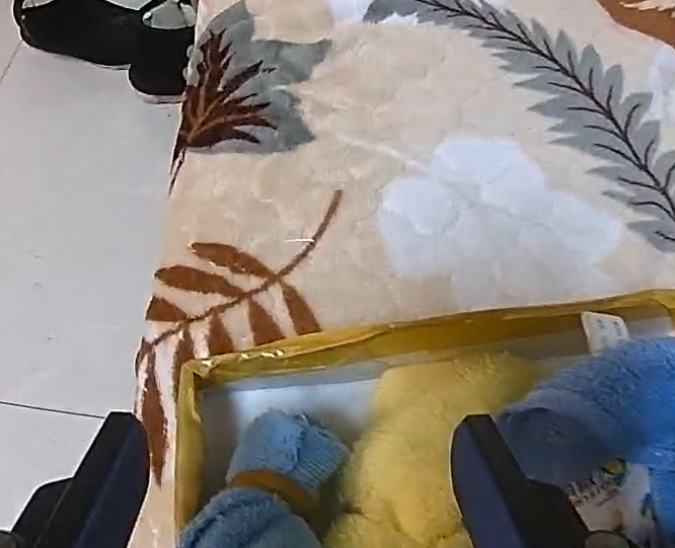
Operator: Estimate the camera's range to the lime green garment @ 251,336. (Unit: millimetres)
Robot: Can't see any lime green garment.
